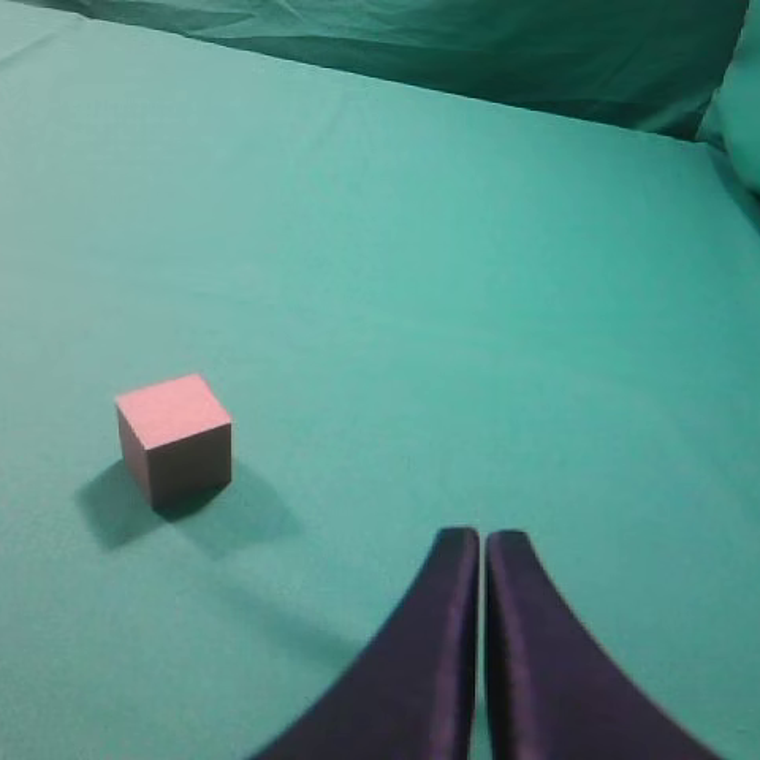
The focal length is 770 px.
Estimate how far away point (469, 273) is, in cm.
43.5
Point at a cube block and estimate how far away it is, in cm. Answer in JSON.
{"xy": [174, 437], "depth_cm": 26.1}
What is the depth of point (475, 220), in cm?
48.5
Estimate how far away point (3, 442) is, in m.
0.291
